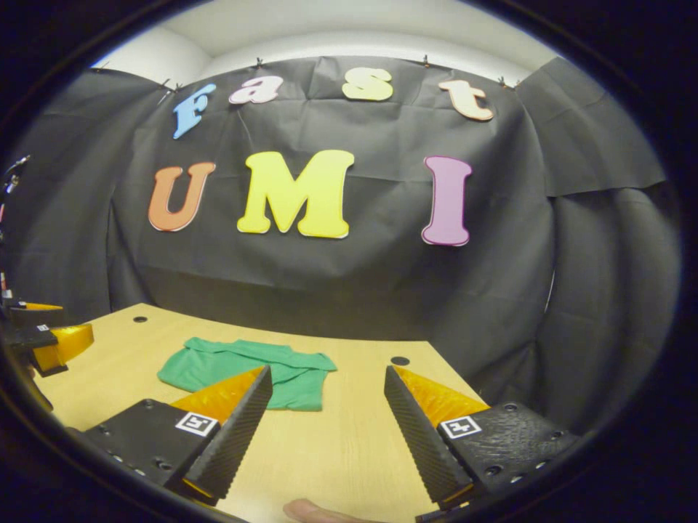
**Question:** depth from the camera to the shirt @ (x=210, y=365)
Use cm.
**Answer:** It's roughly 41.4cm from the lens.

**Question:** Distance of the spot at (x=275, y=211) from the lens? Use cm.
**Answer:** Maybe 65.9cm.

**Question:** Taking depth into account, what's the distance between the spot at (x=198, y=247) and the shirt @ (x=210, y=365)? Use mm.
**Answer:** About 440mm apart.

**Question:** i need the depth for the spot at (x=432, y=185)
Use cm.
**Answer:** Estimated at 62.5cm.

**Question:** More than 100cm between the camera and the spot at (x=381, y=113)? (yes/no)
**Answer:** no

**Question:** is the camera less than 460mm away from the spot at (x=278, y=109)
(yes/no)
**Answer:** no

